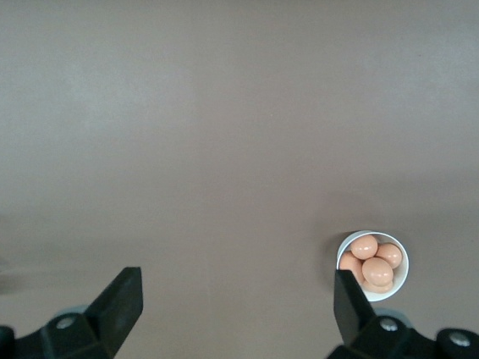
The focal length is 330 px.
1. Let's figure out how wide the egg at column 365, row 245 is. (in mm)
45 mm
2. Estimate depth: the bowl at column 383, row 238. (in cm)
The camera is 55.3 cm from the bowl at column 383, row 238.
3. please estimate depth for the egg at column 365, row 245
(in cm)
52.9 cm from the camera.
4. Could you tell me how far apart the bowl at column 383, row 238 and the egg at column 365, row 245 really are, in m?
I'd say 0.047 m.
